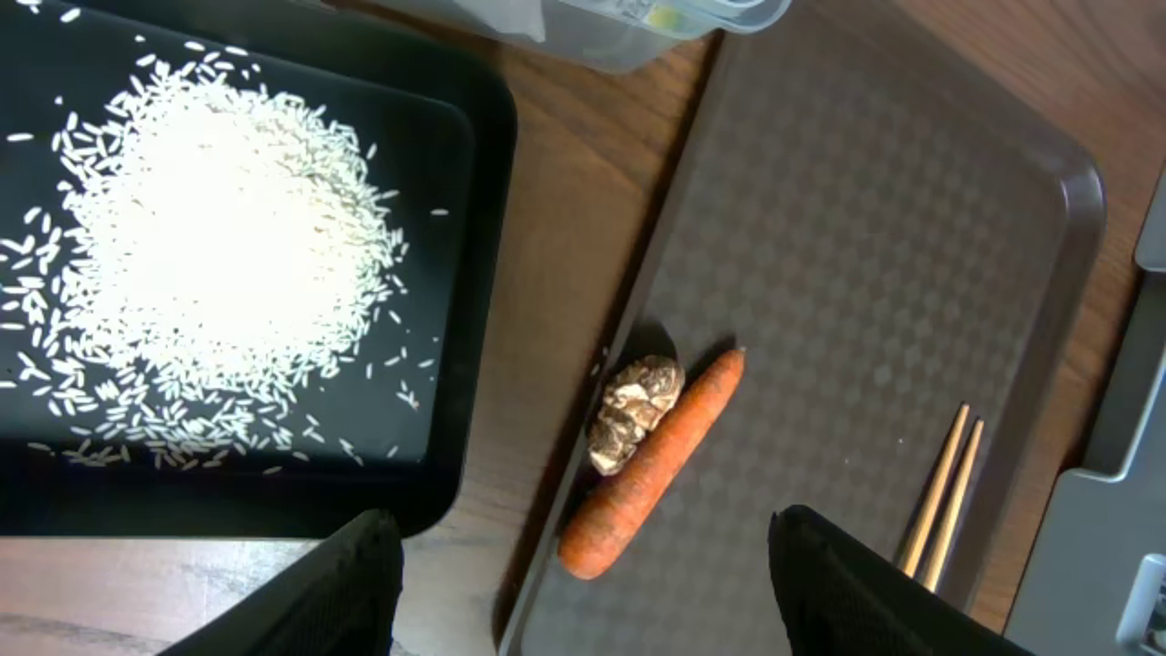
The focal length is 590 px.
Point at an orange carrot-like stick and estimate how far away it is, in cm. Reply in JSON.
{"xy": [613, 512], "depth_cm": 26.9}
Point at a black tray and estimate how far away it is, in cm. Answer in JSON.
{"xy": [419, 97], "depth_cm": 24.6}
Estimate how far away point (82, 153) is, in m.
0.211
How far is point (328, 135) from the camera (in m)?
0.237
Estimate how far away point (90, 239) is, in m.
0.214
